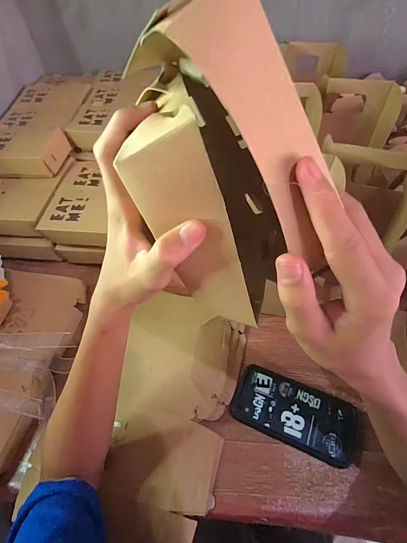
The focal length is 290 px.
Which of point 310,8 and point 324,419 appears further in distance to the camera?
point 310,8

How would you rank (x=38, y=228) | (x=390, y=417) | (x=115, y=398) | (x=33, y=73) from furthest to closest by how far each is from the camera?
(x=33, y=73), (x=38, y=228), (x=115, y=398), (x=390, y=417)

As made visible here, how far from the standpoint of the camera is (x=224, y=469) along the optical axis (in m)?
0.34

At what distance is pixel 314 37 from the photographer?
0.62 meters

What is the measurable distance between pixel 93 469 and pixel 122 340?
0.469 feet

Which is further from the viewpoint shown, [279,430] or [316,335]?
[279,430]

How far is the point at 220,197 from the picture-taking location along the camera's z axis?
157 mm

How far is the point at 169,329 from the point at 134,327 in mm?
49

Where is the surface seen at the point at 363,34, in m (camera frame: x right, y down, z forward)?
(0.342, -0.507, 0.615)

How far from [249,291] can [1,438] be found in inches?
14.49

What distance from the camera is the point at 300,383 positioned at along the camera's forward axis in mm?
390

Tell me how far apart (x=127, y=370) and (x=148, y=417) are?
65 mm

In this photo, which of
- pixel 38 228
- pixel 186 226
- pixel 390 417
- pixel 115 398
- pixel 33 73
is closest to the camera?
pixel 186 226

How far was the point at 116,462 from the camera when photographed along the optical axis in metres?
0.35

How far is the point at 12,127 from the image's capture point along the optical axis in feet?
1.82

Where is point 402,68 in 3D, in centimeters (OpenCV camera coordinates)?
(45.2, -46.0, 65.2)

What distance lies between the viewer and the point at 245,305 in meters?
0.19

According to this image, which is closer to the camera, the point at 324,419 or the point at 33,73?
the point at 324,419

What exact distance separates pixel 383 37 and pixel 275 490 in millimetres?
861

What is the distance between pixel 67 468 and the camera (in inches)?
10.83

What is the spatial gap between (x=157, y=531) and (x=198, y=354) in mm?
189

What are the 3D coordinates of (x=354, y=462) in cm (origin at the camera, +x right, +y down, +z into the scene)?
(17.7, 22.3, 33.5)

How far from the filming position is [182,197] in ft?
0.53
